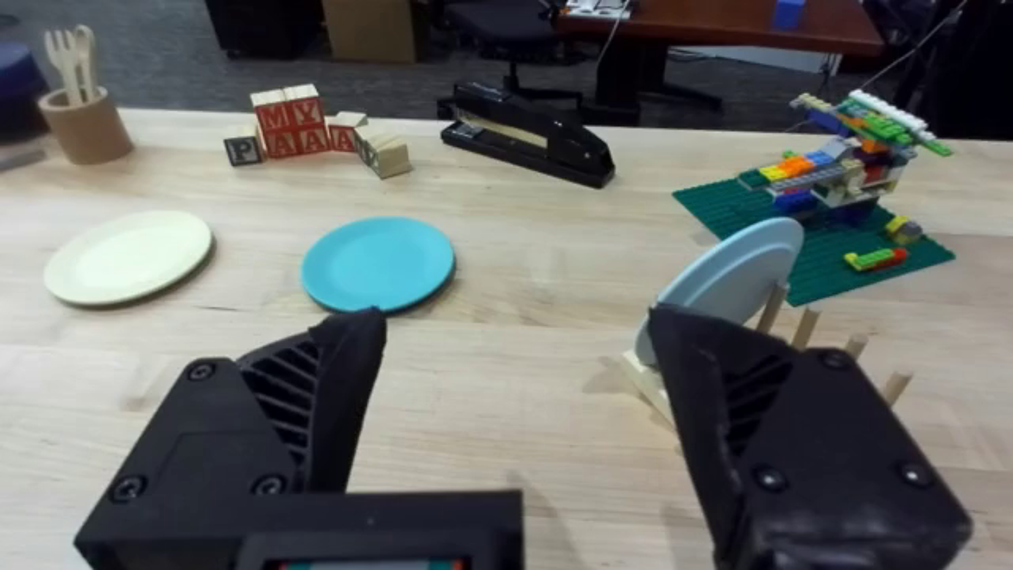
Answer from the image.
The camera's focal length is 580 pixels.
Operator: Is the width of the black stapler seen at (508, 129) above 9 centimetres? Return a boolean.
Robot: False
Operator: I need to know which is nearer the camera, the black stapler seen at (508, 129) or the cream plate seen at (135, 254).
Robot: cream plate
